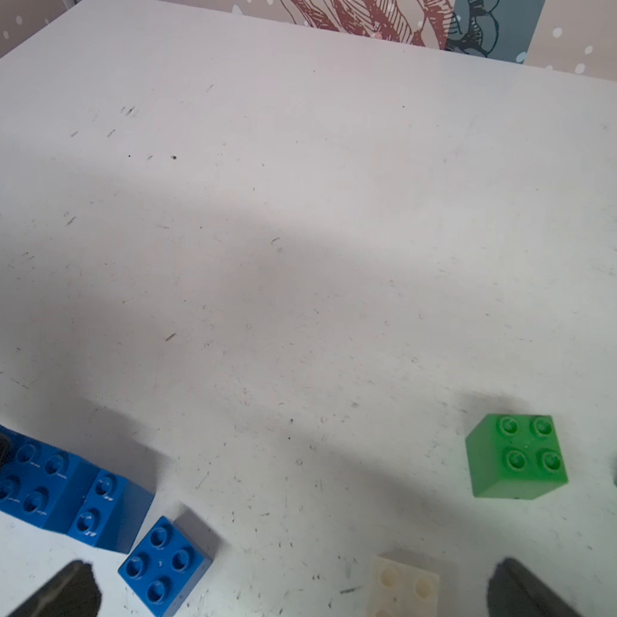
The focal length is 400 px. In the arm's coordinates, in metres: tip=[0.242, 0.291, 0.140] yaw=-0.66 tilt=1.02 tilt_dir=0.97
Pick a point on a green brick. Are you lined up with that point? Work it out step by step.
Green brick: pixel (511, 443)
Where the gripper would land if lowered vertically: (318, 601)
Error right in the image ~ 0.098 m
Error up in the image ~ 0.063 m
Image right, in the arm's axes = (cos(yaw), sin(yaw)) = (cos(-0.66), sin(-0.66)) = (0.790, -0.613)
Image up, in the arm's axes = (-sin(yaw), cos(yaw)) = (0.613, 0.790)
Move = error right * image right + error up * image up = 0.098 * (0.790, -0.613) + 0.063 * (0.613, 0.790) = (0.116, -0.010) m
Target = tip + move = (0.242, 0.291) + (0.116, -0.010) = (0.358, 0.281) m
Distance to move = sqrt(0.116**2 + (-0.010)**2) = 0.116 m
Lined up (within 0.02 m)? 0.116 >= 0.02, so no
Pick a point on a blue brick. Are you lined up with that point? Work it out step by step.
Blue brick: pixel (163, 570)
Where the gripper would land if lowered vertically: (318, 601)
Error right in the image ~ -0.076 m
Error up in the image ~ 0.011 m
Image right, in the arm's axes = (cos(yaw), sin(yaw)) = (cos(-0.66), sin(-0.66)) = (0.790, -0.613)
Image up, in the arm's axes = (-sin(yaw), cos(yaw)) = (0.613, 0.790)
Move = error right * image right + error up * image up = -0.076 * (0.790, -0.613) + 0.011 * (0.613, 0.790) = (-0.053, 0.055) m
Target = tip + move = (0.242, 0.291) + (-0.053, 0.055) = (0.189, 0.346) m
Distance to move = sqrt((-0.053)**2 + 0.055**2) = 0.076 m
Lined up (within 0.02 m)? 0.076 >= 0.02, so no
